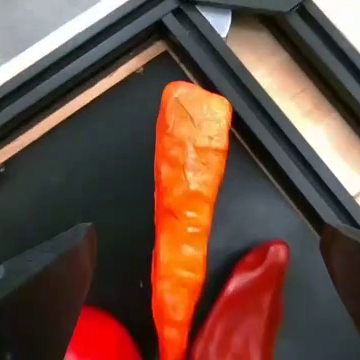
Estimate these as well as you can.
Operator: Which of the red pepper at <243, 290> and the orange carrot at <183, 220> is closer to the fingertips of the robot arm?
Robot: The orange carrot
